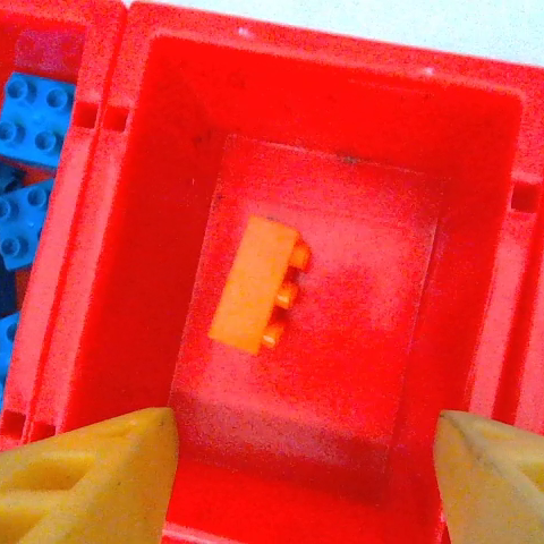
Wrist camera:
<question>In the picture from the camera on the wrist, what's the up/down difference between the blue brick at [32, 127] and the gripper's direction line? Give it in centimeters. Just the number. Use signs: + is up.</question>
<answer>4.6</answer>
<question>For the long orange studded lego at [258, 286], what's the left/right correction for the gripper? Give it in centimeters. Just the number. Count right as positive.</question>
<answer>-1.7</answer>
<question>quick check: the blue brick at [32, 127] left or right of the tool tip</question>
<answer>left</answer>
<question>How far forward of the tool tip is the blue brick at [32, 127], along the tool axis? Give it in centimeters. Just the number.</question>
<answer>10.3</answer>
